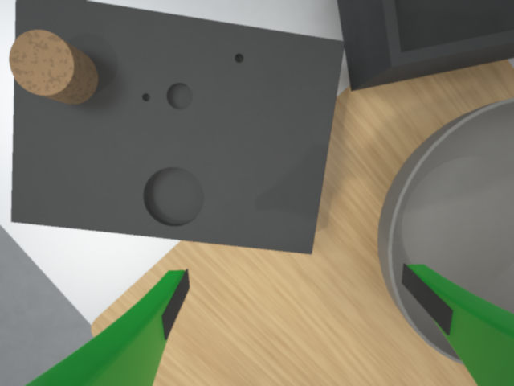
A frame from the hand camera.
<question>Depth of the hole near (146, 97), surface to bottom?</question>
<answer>Around 0.003 m</answer>
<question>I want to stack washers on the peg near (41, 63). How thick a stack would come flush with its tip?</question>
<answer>Around 0.022 m</answer>
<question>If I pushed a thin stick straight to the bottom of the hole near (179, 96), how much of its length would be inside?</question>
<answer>Around 0.004 m</answer>
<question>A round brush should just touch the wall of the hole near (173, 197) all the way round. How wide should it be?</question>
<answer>Around 0.035 m</answer>
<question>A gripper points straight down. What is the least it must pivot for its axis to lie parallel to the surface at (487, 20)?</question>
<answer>Around 90°</answer>
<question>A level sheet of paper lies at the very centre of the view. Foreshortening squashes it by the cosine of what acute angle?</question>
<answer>Around 8°</answer>
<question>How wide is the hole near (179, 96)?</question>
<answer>Around 0.014 m</answer>
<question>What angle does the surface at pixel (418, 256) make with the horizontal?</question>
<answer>Around 0°</answer>
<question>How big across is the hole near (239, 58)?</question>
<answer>Around 0.005 m</answer>
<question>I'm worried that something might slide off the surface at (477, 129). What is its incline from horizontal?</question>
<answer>Around 41°</answer>
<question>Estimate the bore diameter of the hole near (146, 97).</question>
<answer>Around 0.004 m</answer>
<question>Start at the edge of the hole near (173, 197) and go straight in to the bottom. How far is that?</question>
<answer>Around 0.007 m</answer>
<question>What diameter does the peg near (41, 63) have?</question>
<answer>Around 0.029 m</answer>
